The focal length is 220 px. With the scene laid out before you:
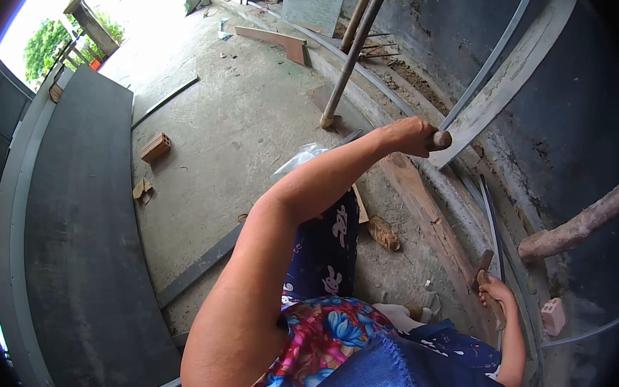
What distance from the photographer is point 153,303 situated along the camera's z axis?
0.626m

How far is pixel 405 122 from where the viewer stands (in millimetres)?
359

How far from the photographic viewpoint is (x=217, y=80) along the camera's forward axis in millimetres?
992

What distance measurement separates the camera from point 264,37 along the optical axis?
1.003m

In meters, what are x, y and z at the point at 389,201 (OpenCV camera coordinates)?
(0.275, 0.028, 0.725)

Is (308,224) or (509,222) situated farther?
(509,222)

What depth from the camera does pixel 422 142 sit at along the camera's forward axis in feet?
1.171

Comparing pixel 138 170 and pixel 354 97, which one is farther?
pixel 138 170

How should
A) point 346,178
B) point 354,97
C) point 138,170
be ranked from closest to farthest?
point 346,178 < point 354,97 < point 138,170

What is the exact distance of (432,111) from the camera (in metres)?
0.673

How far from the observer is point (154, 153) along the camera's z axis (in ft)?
2.820

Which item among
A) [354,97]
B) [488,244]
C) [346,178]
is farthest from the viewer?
[354,97]

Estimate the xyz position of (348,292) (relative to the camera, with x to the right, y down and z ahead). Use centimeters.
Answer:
(8.3, 20.7, 42.5)

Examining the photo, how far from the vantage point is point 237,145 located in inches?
33.78

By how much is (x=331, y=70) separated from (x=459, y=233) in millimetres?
806

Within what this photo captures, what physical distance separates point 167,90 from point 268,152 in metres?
0.865

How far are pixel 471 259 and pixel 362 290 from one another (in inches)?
15.69

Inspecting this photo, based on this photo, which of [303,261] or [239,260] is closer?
[239,260]

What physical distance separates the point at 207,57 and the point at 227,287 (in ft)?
4.604

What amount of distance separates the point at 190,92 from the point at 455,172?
4.220 ft

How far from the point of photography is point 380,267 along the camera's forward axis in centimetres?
66.0

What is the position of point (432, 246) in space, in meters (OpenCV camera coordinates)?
(0.412, 0.175, 0.645)

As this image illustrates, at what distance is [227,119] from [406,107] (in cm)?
73.2
